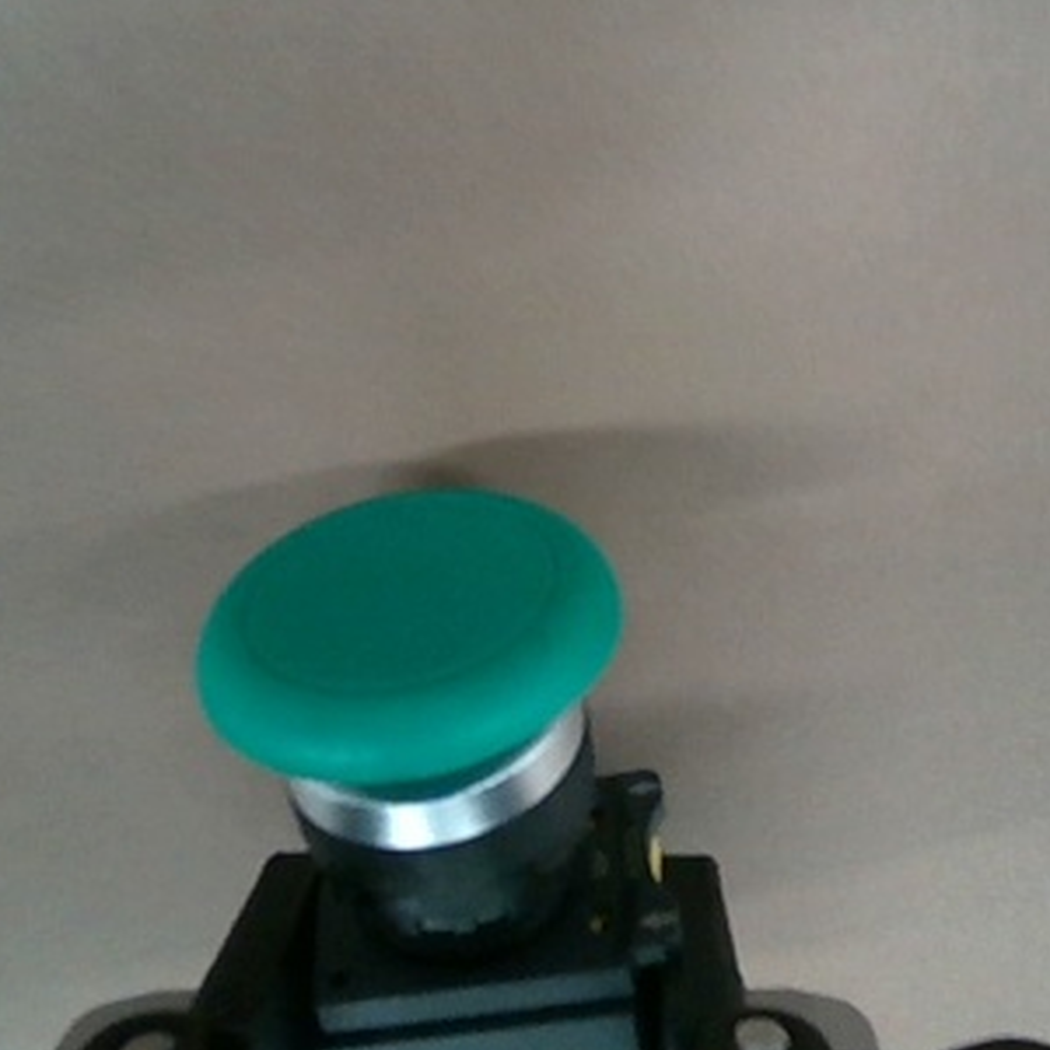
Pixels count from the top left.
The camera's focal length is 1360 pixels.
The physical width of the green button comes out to 0.039 meters.
